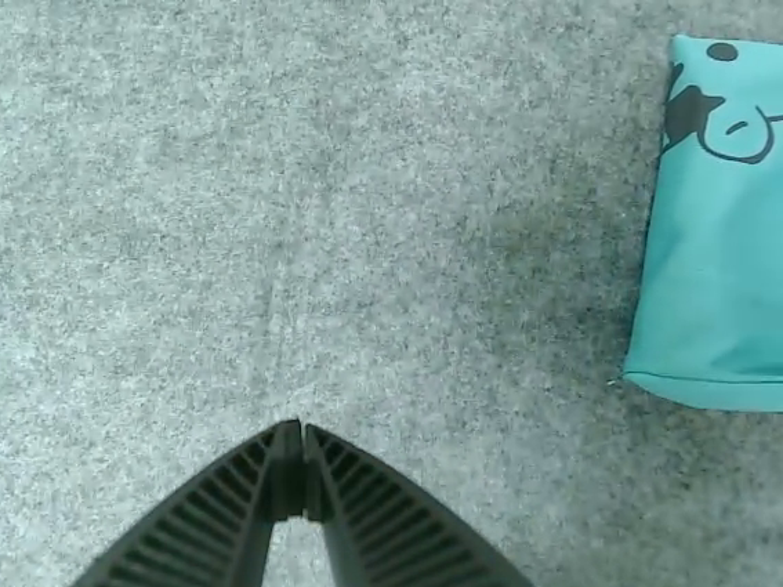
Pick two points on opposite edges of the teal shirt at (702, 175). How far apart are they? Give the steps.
Physical size ≈ 14.2 cm
Endpoints: (702, 39), (702, 408)
Apparent size = 408 - 39 = 369 px
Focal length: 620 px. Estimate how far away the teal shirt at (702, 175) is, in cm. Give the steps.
Distance = focal length * physical size / apparent size = 620 * 14.2 / 369 = 23.9 cm
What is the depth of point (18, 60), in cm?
28.9
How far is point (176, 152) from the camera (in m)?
0.279
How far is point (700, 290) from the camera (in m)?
0.227
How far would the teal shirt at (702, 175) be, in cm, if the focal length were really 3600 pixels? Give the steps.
Distance = focal length * physical size / apparent size = 3600 * 14.2 / 369 = 138.5 cm
